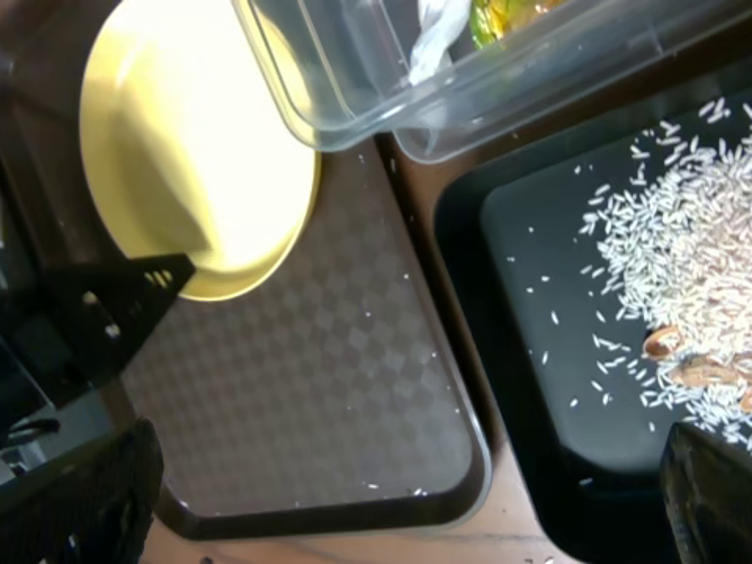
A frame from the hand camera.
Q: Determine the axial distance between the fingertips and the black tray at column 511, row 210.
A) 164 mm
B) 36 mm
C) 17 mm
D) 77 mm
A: A
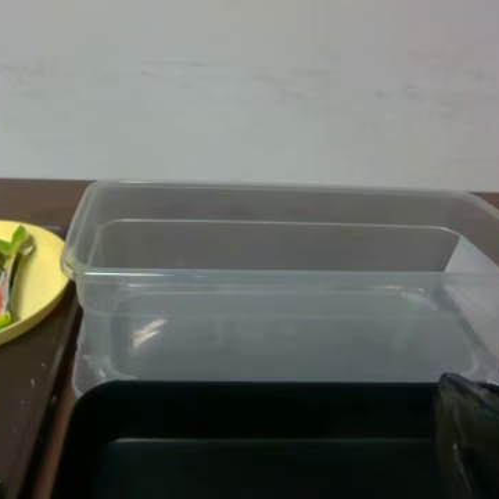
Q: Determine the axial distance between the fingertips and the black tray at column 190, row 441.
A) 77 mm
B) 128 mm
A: B
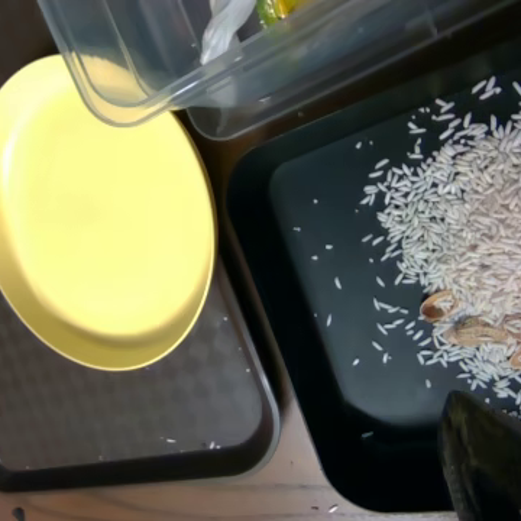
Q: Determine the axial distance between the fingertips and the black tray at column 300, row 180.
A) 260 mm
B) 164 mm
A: B
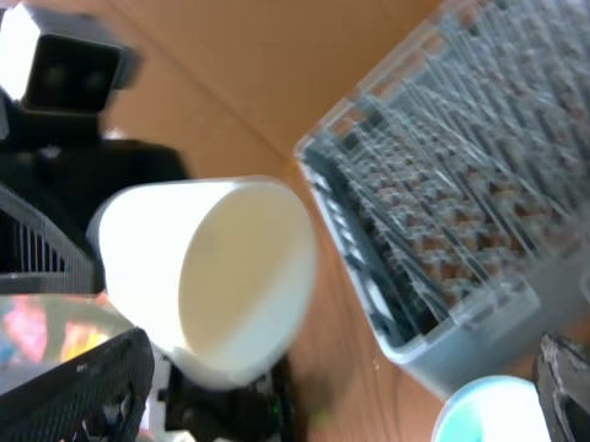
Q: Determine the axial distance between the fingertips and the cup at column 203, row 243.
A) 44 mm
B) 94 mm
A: A
